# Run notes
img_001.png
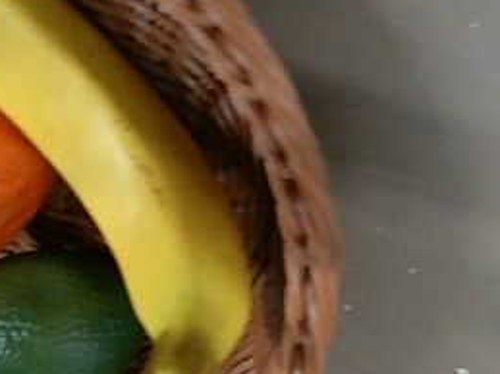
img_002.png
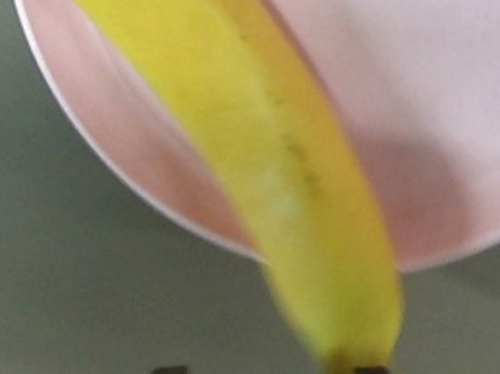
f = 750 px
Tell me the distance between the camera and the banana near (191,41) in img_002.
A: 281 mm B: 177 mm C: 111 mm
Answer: B
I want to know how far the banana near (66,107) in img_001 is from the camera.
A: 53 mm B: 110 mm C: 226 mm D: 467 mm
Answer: C
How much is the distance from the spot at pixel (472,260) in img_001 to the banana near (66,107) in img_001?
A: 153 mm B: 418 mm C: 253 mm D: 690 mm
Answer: A
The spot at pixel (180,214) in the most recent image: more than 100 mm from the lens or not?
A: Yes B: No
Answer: A
